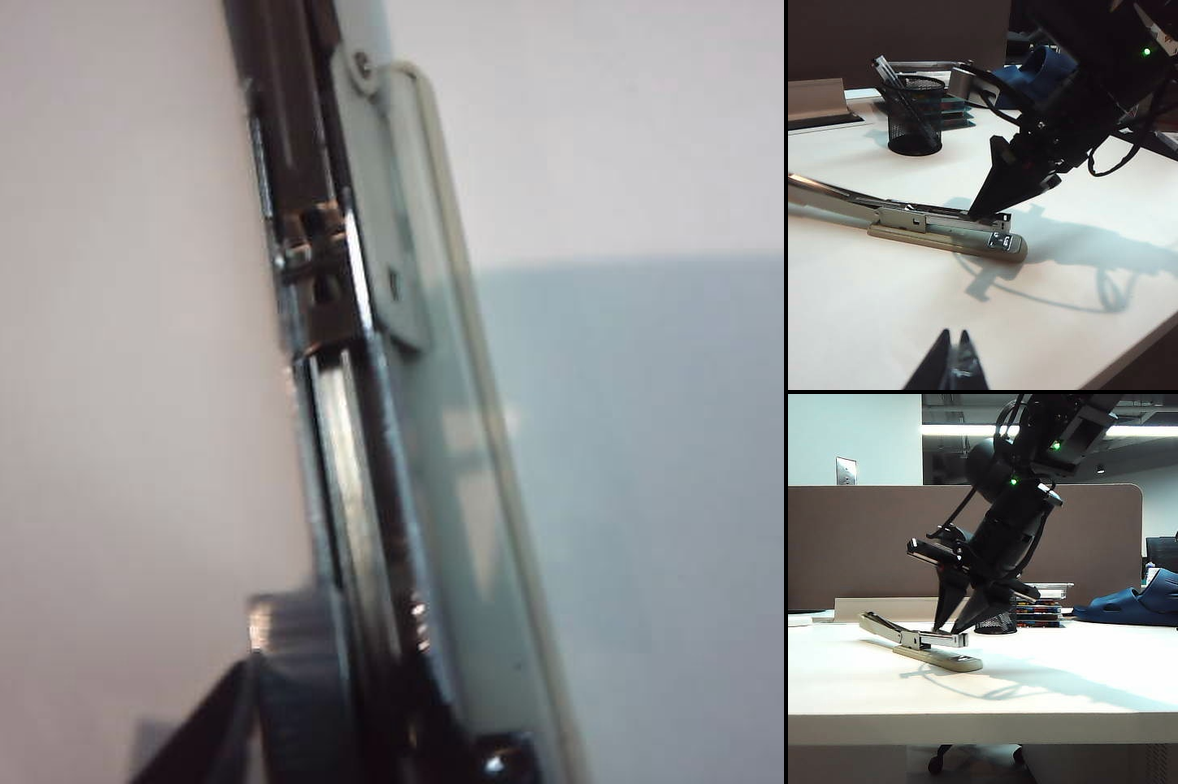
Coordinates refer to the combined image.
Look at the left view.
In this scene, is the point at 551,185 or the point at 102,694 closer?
the point at 551,185

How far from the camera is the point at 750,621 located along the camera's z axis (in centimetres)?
11.6

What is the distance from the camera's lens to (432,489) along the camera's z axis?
0.131 m

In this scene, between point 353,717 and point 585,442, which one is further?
point 585,442

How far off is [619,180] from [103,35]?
12.5cm

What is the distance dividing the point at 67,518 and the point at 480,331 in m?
0.099

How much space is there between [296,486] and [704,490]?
7.4 cm

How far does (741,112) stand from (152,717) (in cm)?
15.7

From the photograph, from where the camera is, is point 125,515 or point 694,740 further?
point 125,515

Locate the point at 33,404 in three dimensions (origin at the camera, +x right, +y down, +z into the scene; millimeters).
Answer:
(-81, 3, 170)

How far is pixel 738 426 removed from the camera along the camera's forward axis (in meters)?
0.119

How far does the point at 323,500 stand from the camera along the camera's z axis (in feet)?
0.354

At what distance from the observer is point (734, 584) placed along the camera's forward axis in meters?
0.117

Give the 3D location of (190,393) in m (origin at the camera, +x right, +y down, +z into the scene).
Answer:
(-0.042, 0.000, 0.156)

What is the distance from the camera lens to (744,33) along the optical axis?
0.125 meters

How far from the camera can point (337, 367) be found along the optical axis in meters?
0.114

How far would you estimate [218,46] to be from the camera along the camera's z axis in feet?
0.535
